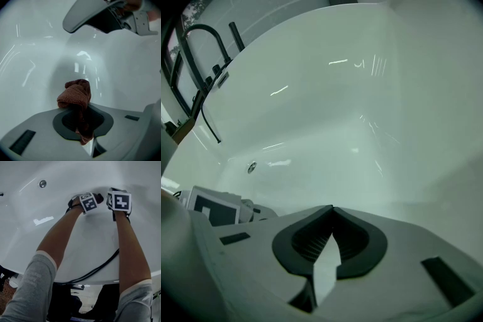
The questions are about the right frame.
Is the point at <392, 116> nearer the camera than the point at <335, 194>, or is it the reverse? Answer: Between the point at <335, 194> and the point at <392, 116>, the nearer to the camera turns out to be the point at <392, 116>.
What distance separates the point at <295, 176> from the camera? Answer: The point at <295, 176> sits 33.8 centimetres from the camera.
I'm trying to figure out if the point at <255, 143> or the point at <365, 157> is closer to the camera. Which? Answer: Measured from the camera, the closer of the point at <255, 143> and the point at <365, 157> is the point at <365, 157>.
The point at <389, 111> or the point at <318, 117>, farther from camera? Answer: Comparing the point at <389, 111> with the point at <318, 117>, the object at greater depth is the point at <318, 117>.
